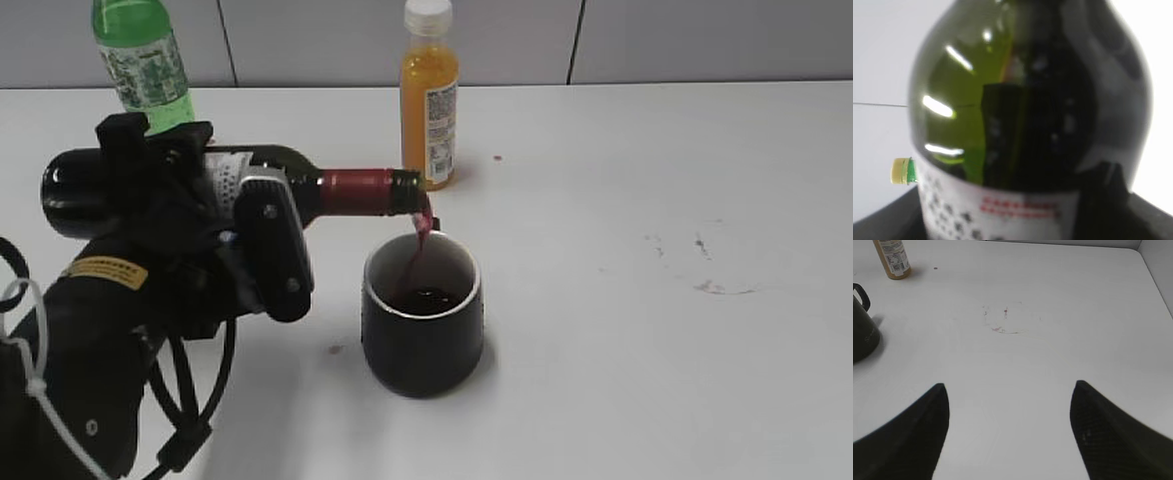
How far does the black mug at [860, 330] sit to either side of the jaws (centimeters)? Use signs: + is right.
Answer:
-21.5
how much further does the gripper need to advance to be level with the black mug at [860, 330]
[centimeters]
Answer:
24.6
